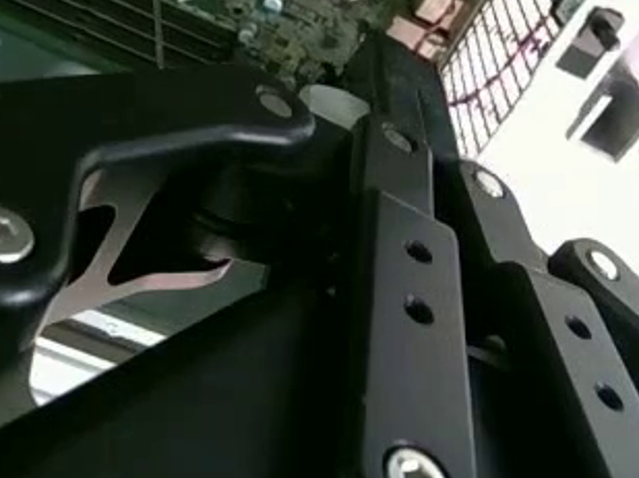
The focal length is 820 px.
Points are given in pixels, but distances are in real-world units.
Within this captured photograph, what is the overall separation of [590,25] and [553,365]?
0.444 feet

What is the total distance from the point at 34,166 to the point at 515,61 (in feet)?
0.605

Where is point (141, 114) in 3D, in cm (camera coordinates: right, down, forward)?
(-2.1, -1.5, 9.7)

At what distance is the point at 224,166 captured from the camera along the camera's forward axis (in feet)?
0.343

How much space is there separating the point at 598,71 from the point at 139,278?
145mm

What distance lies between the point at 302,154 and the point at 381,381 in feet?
0.153

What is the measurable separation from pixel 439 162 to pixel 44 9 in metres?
0.288

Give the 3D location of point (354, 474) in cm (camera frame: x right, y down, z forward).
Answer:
(0.3, 1.7, 6.4)

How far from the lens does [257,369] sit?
0.078 meters

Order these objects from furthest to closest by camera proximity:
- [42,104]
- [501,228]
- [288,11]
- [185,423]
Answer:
[288,11], [501,228], [42,104], [185,423]

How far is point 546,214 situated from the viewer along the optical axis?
44.3 cm

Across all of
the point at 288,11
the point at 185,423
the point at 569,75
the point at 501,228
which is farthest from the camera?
the point at 288,11

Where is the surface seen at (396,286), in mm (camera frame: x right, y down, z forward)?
(8, 5, 85)

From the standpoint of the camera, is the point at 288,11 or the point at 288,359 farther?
the point at 288,11

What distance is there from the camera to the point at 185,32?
362mm

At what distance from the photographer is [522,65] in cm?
22.9

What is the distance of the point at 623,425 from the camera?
0.269 feet

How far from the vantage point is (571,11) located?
0.205 m

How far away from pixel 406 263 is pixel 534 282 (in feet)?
0.061

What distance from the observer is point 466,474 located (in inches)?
2.70

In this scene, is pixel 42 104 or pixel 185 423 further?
pixel 42 104

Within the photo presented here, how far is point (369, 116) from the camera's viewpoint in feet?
0.394

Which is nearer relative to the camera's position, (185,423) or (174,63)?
(185,423)
